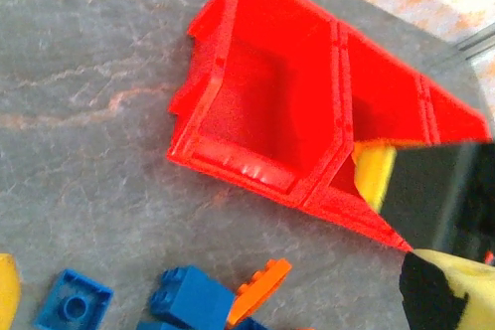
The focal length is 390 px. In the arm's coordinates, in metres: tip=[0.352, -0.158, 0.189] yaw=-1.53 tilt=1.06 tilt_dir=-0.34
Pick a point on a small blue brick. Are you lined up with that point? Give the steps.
Small blue brick: pixel (190, 300)
Where the gripper would land, going straight down: (53, 307)
Error right in the picture ≈ 0.077 m
Error up in the picture ≈ 0.006 m
Picture right, in the arm's axes = (cos(yaw), sin(yaw)) = (cos(-1.53), sin(-1.53)) = (0.041, -0.999)
Picture up, in the arm's axes = (-sin(yaw), cos(yaw)) = (0.999, 0.041)
Move = error right * picture right + error up * picture up = 0.077 * (0.041, -0.999) + 0.006 * (0.999, 0.041) = (0.009, -0.077) m
New position = tip + move = (0.352, -0.158) + (0.009, -0.077) = (0.361, -0.235) m
Length of the move = sqrt(0.009^2 + (-0.077)^2) = 0.078 m
Lined up (within 0.02 m)? 0.078 >= 0.02, so no
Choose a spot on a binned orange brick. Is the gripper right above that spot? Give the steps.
Binned orange brick: pixel (251, 294)
Where the gripper would land, going straight down: (53, 307)
Error right in the picture ≈ 0.127 m
Error up in the picture ≈ 0.011 m
Picture right, in the arm's axes = (cos(yaw), sin(yaw)) = (cos(-1.53), sin(-1.53)) = (0.041, -0.999)
Picture up, in the arm's axes = (-sin(yaw), cos(yaw)) = (0.999, 0.041)
Move = error right * picture right + error up * picture up = 0.127 * (0.041, -0.999) + 0.011 * (0.999, 0.041) = (0.016, -0.126) m
New position = tip + move = (0.352, -0.158) + (0.016, -0.126) = (0.368, -0.284) m
Length of the move = sqrt(0.016^2 + (-0.126)^2) = 0.127 m
Lined up (within 0.02 m)? 0.127 >= 0.02, so no
